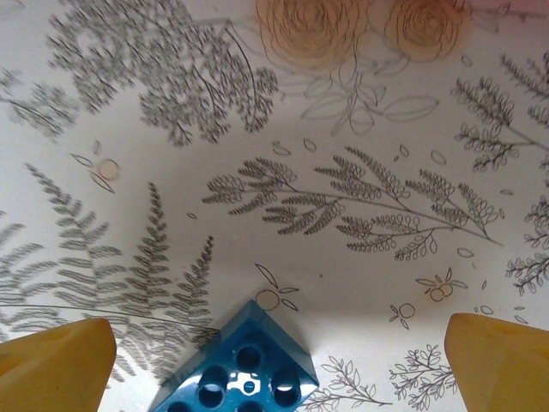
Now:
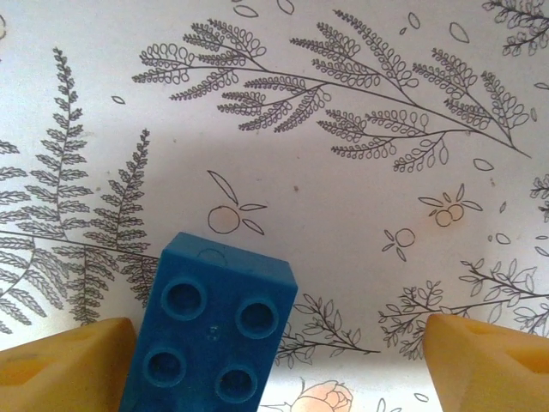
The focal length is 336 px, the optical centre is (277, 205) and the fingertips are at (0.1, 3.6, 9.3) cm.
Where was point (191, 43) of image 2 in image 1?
[243, 174]
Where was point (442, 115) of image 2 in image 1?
[430, 217]
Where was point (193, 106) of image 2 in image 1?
[244, 218]
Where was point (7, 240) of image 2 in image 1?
[110, 318]
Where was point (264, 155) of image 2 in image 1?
[297, 252]
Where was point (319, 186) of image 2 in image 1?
[338, 273]
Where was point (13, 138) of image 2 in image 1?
[118, 245]
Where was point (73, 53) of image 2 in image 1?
[161, 185]
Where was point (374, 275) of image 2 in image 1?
[384, 340]
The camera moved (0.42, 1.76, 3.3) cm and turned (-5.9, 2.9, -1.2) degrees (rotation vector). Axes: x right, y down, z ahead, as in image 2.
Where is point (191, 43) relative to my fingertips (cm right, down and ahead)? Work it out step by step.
Same point in image 1: (243, 174)
Lens distortion: small
Corrected for the turn = (243, 174) rotated by (5.9, -2.9, 1.2) degrees = (226, 137)
Disparity in y = 137 − 43 = 94 px
Pixels from centre = 137 − 205 = -68 px
Depth = (focal length × move down − pixels from centre × move ahead) / disparity = (336 × 1.76 − (-68) × 3.3) / 94 = (591.36 − (-224.4)) / 94 = 815.76 / 94 = 8.7 cm
Right of the camera = (x − centre x) × depth / focal length = (191 − 277) × 8.7 / 336 = -2.2 cm
Down from the camera = (y − centre y) × depth / focal length = (43 − 205) × 8.7 / 336 = -4.2 cm
From the fingertips = (right, down, depth) − fingertips = (-2.2, -4.2, 8.7) − (0.1, 3.6, 9.3) = (-2.3, -7.8, -0.6) cm
Between the fingers? no
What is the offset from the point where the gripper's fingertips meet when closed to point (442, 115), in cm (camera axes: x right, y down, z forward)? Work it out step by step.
Same point in image 1: (430, 217)
Lens distortion: small
Corrected for the turn = (430, 217) rotated by (5.9, -2.9, 1.2) degrees = (410, 185)
Disparity in y = 185 − 115 = 70 px
Pixels from centre = 185 − 205 = -20 px
Depth = (focal length × move down − pixels from centre × move ahead) / disparity = (336 × 1.76 − (-20) × 3.3) / 70 = (591.36 − (-66)) / 70 = 657.36 / 70 = 9.4 cm
Right of the camera = (x − centre x) × depth / focal length = (442 − 277) × 9.4 / 336 = 4.6 cm
Down from the camera = (y − centre y) × depth / focal length = (115 − 205) × 9.4 / 336 = -2.5 cm
From the fingertips = (right, down, depth) − fingertips = (4.6, -2.5, 9.4) − (0.1, 3.6, 9.3) = (4.5, -6.1, 0.1) cm
Between the fingers? no
